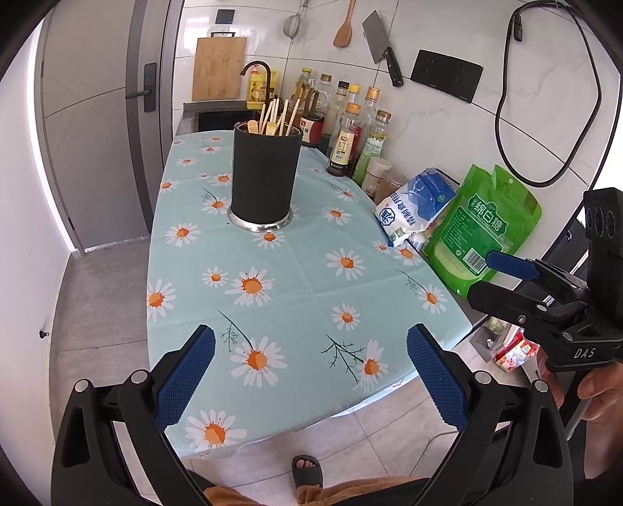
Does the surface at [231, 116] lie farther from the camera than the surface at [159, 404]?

yes

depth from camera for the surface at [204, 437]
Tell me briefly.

The depth of the surface at [204, 437] is 17.4 centimetres.

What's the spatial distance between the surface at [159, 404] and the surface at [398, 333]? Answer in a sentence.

The vector from the surface at [159, 404] to the surface at [398, 333] has a length of 31.3 centimetres.

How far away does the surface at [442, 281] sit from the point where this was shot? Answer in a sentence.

The z-distance from the camera to the surface at [442, 281] is 41.3 centimetres.

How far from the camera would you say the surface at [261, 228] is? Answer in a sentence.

The z-distance from the camera to the surface at [261, 228] is 40.1 centimetres.

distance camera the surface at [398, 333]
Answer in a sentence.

Looking through the camera, the surface at [398, 333] is about 31.3 centimetres away.

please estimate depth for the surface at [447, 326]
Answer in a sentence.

From where the picture was taken, the surface at [447, 326] is about 33.4 centimetres away.

